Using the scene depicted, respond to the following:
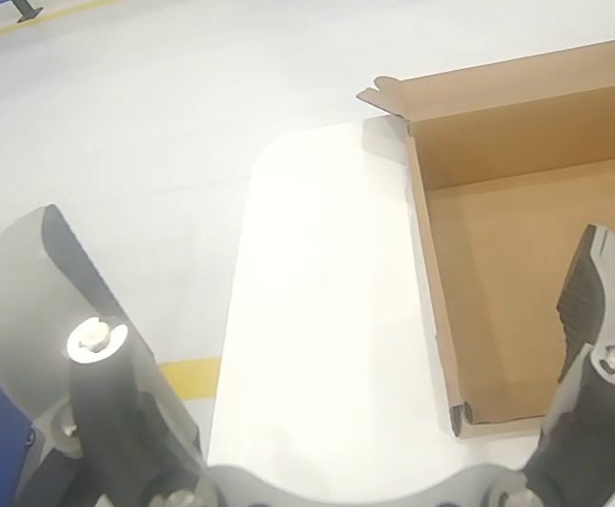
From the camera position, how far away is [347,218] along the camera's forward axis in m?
0.413

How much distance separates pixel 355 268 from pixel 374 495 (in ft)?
0.543

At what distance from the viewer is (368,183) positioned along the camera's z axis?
0.430m

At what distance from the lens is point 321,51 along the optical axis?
1892 millimetres

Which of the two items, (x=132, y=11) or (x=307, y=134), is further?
(x=132, y=11)

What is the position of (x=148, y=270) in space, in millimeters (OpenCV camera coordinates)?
(-485, 49, 1469)

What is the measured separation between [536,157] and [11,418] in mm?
1255

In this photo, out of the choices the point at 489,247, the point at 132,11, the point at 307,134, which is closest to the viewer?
the point at 489,247

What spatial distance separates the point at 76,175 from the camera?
1.853 m

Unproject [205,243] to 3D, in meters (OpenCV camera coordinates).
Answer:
(-0.313, -0.033, 1.465)

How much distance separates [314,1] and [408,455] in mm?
2314

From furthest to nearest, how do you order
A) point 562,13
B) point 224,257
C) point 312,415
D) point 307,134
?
point 562,13
point 224,257
point 307,134
point 312,415

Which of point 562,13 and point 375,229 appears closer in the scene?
point 375,229

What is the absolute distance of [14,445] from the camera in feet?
3.745

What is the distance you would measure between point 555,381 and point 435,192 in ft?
0.598

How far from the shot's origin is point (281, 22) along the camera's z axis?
2.122 metres

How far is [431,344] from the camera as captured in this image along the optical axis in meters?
0.327

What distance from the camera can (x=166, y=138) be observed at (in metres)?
1.838

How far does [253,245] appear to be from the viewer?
42.3 centimetres

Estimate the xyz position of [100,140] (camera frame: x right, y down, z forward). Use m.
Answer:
(-0.859, -0.472, 1.957)

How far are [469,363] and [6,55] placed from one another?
3369 mm

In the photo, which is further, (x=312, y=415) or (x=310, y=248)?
(x=310, y=248)

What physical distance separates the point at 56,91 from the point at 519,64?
2486 mm
